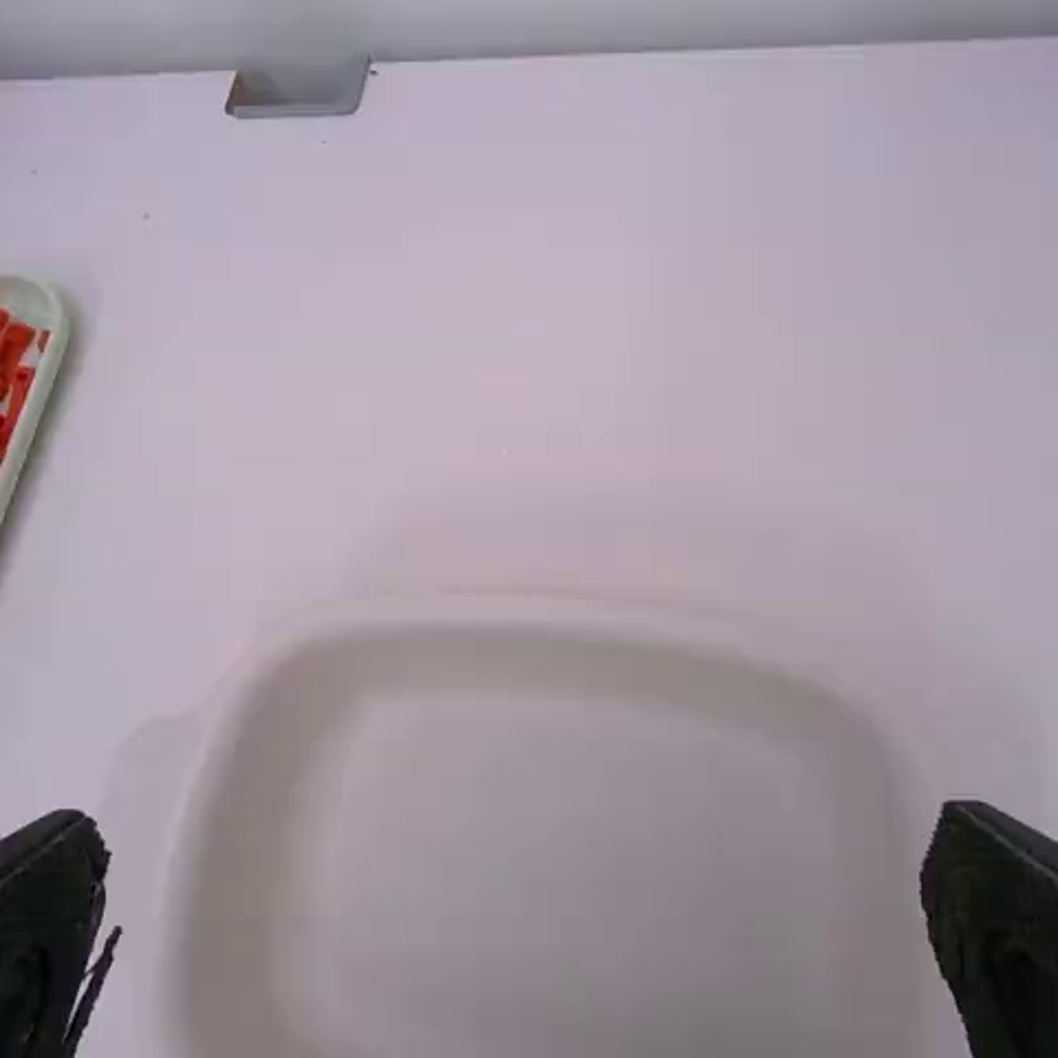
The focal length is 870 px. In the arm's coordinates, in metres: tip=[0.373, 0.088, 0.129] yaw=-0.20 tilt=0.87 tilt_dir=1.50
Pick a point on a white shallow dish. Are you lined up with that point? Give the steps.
White shallow dish: at (691, 887)
Spot straight below the gripper: (610, 890)
Gap right in the picture: about 0.021 m
Gap up in the picture: about 0.000 m
Picture right, in the arm's axes = (cos(yaw), sin(yaw)) = (cos(-0.20), sin(-0.20)) = (0.980, -0.199)
Picture up, in the arm's axes = (-sin(yaw), cos(yaw)) = (0.199, 0.980)
Move = gap right * picture right + gap up * picture up = 0.021 * (0.980, -0.199) + 0.000 * (0.199, 0.980) = (0.021, -0.004) m
Goal = tip + move = (0.373, 0.088) + (0.021, -0.004) = (0.394, 0.084) m
Distance to move = sqrt(0.021^2 + (-0.004)^2) = 0.021 m
Lined up (within 0.02 m)? 0.021 >= 0.02, so no
